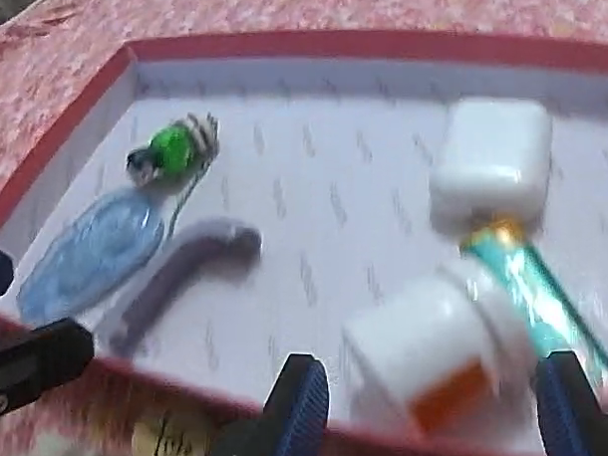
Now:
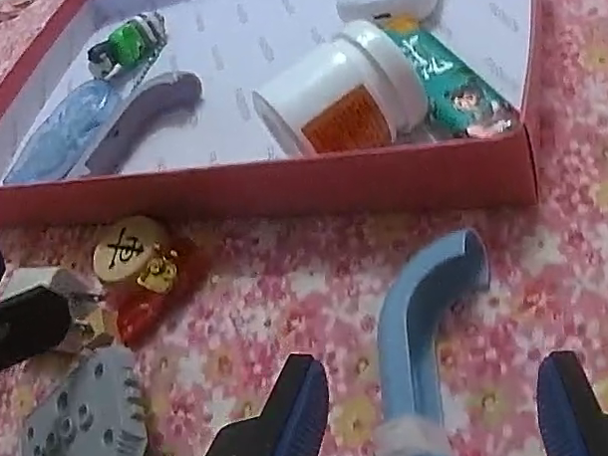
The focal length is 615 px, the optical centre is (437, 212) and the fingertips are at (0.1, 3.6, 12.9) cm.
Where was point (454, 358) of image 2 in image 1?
out of view
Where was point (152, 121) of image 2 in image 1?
[199, 266]
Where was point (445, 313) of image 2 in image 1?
out of view
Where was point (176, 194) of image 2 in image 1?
[235, 412]
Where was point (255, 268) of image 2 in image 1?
out of view
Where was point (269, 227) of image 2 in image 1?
[337, 452]
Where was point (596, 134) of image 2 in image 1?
out of view
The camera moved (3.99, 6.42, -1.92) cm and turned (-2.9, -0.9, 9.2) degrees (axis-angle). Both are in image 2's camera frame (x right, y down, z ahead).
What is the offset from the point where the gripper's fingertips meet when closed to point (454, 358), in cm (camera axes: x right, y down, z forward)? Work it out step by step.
In image 1: out of view, so can't triangulate
Estimated depth ≈ 15.8 cm
Right of the camera = (x - centre x) * depth / focal length = (454 - 437) * 15.8 / 615 = 0.4 cm
Down from the camera = (y - centre y) * depth / focal length = (358 - 212) * 15.8 / 615 = 3.8 cm
Offset = (right, down, depth) - fingertips = (0.4, 3.8, 15.8) - (0.1, 3.6, 12.9) = (0.3, 0.2, 2.9) cm
Between the fingers? no
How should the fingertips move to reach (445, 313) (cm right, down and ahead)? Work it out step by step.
In image 1: out of view, so can't triangulate
Estimated depth ≈ 16.3 cm
Right of the camera = (x - centre x) * depth / focal length = (445 - 437) * 16.3 / 615 = 0.2 cm
Down from the camera = (y - centre y) * depth / focal length = (313 - 212) * 16.3 / 615 = 2.7 cm
Offset = (right, down, depth) - fingertips = (0.2, 2.7, 16.3) - (0.1, 3.6, 12.9) = (0.1, -0.9, 3.4) cm
Between the fingers? no
